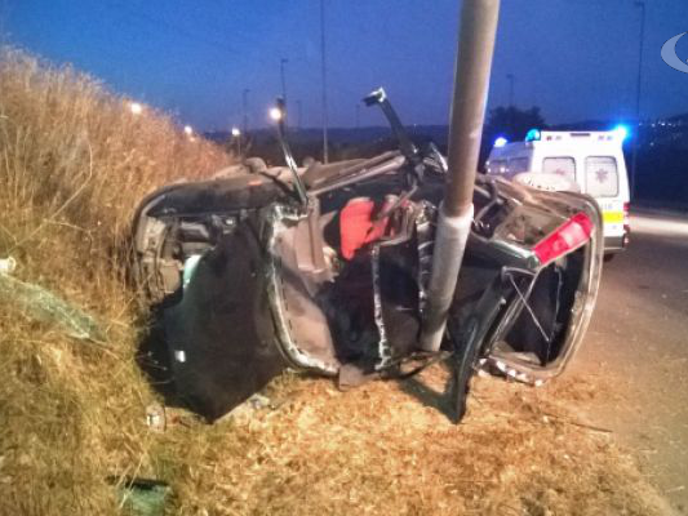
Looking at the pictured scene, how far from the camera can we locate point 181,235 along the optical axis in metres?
4.15

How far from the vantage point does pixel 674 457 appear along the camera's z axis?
3.44 m

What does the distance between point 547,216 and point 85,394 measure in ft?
9.22

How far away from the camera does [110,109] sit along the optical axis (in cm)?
727

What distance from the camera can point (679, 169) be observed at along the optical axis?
31388 mm

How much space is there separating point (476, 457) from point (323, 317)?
48.5 inches

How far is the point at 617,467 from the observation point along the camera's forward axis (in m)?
3.28

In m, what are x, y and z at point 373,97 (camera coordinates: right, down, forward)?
(0.19, -1.03, 3.76)

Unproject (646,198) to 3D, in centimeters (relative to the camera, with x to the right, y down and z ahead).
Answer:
(1614, -321, 3093)

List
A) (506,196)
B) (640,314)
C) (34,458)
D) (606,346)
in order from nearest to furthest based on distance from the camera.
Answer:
1. (34,458)
2. (506,196)
3. (606,346)
4. (640,314)

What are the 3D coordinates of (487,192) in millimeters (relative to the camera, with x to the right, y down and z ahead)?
(966, -439, 3940)

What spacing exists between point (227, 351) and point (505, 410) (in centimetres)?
193

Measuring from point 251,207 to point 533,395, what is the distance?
241 cm

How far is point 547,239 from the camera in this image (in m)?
3.39

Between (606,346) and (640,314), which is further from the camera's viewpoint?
(640,314)

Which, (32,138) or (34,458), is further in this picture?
(32,138)

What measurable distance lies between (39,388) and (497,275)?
2522 millimetres

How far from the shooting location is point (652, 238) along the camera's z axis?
13328mm

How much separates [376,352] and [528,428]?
3.53 ft

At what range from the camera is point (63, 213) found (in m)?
4.15

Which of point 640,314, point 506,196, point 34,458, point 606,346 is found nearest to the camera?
point 34,458

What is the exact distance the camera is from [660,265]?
31.5ft

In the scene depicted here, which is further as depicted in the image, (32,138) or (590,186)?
(590,186)
